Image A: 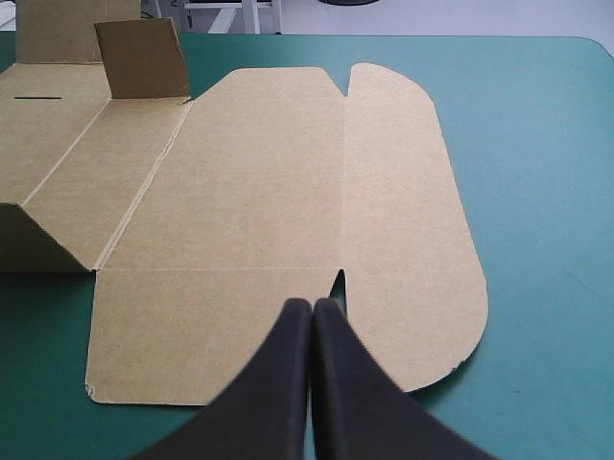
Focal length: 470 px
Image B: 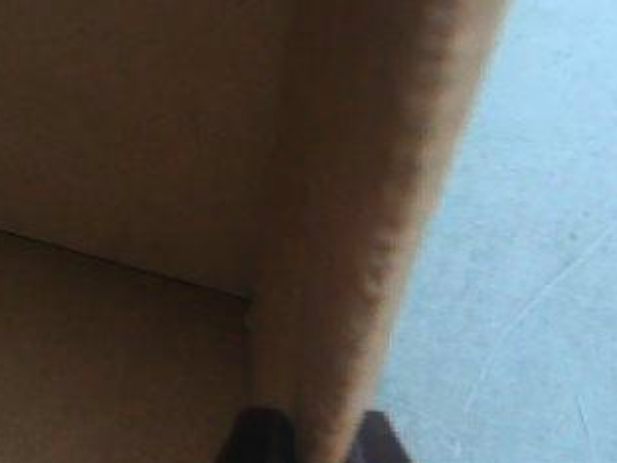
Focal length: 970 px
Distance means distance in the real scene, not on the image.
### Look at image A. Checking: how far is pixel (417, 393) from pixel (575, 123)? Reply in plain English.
My estimate is 369mm.

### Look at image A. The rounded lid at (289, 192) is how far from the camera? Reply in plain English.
Its depth is about 426mm.

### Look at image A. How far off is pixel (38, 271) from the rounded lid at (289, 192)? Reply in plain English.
About 206mm apart.

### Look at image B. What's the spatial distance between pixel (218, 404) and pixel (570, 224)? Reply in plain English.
Somewhere around 116mm.

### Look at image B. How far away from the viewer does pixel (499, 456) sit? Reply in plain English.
About 239mm.

